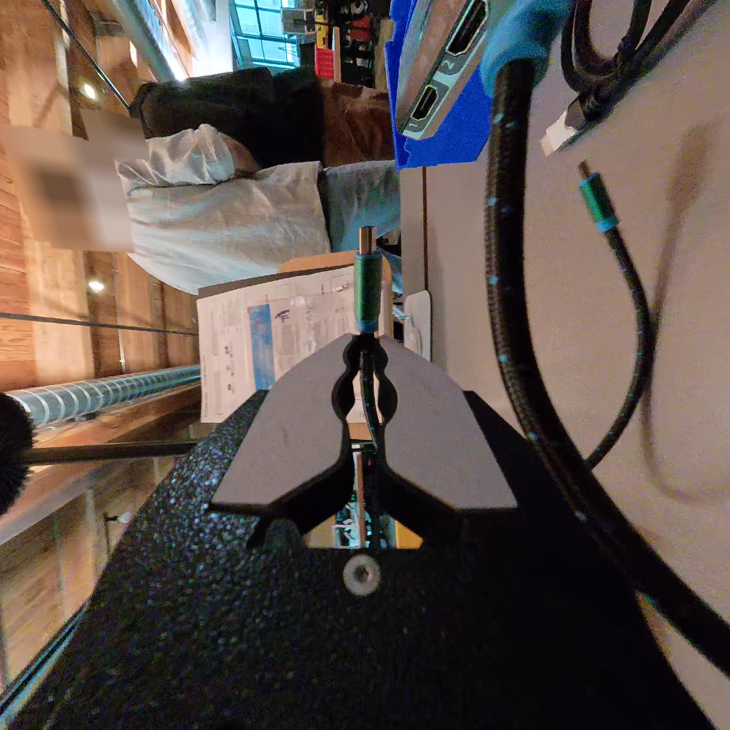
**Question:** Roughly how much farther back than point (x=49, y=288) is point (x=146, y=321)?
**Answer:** approx. 1.30 m

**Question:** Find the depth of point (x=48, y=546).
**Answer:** approx. 2.82 m

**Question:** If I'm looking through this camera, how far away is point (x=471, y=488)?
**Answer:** approx. 0.07 m

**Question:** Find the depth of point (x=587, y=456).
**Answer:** approx. 0.25 m

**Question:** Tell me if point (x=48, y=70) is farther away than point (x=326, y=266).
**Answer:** yes

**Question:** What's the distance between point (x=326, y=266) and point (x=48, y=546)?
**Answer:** approx. 4.07 m

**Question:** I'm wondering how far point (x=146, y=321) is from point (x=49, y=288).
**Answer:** approx. 1.30 m

